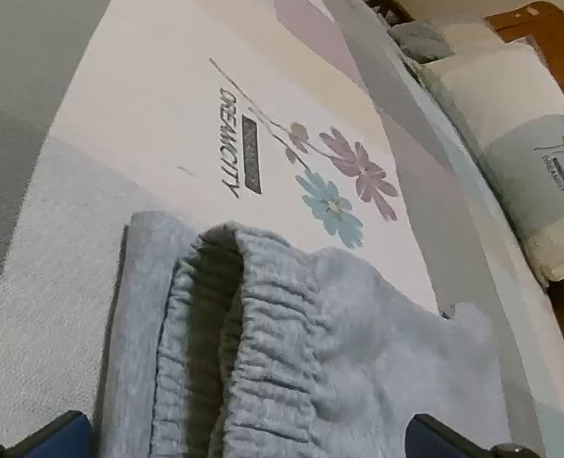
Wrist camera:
Euclidean distance the waistband at (255, 320) to pixel (502, 232):
84.9 cm
sensor-to-pixel (233, 78) distance:
34.8 cm
camera-to-waistband at (255, 320) distance:
14.3 cm
pixel (386, 436) camera depth:
18.3 cm
more distant of pixel (241, 55) / pixel (78, 8):
Pixel (241, 55)
